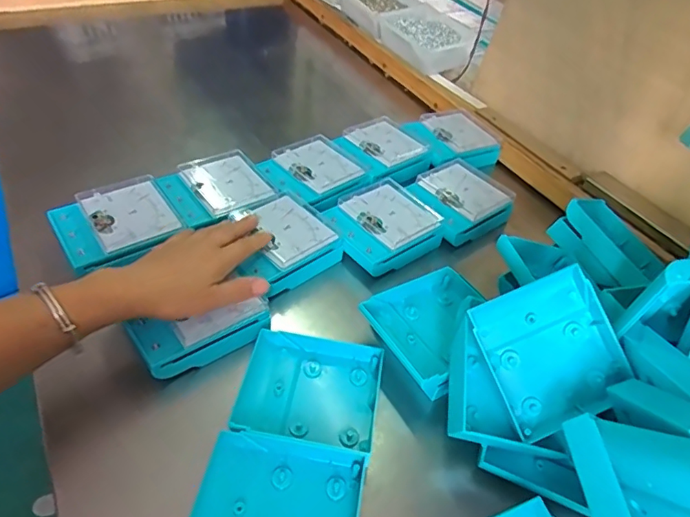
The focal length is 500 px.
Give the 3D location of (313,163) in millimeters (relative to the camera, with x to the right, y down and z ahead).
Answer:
(-41, -123, 654)

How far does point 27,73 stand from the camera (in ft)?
3.627

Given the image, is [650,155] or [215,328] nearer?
[215,328]

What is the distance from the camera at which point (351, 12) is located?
3.340ft

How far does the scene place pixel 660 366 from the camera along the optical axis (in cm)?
37.4

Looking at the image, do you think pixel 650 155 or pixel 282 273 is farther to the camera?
pixel 650 155

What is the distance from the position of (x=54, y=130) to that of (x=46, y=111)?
0.078 metres

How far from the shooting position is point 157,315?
0.416m

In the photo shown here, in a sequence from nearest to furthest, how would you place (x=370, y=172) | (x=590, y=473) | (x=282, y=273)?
(x=590, y=473), (x=282, y=273), (x=370, y=172)

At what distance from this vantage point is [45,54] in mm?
1077

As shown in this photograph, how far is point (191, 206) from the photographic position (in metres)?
0.571

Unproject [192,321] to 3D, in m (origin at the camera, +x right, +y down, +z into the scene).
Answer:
(-0.134, 0.055, 0.444)

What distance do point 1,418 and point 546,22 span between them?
1341 mm

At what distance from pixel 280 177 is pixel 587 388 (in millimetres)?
413

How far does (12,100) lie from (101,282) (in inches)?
40.54

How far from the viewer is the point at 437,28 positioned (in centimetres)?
91.8

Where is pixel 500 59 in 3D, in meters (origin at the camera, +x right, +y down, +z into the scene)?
(0.236, -0.302, 0.765)

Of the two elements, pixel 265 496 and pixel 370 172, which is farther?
pixel 370 172

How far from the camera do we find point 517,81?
0.747 m

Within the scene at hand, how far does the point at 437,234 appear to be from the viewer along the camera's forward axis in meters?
0.583

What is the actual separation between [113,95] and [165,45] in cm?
18.8

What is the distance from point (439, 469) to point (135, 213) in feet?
1.303

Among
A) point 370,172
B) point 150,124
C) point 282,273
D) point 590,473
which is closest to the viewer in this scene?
point 590,473
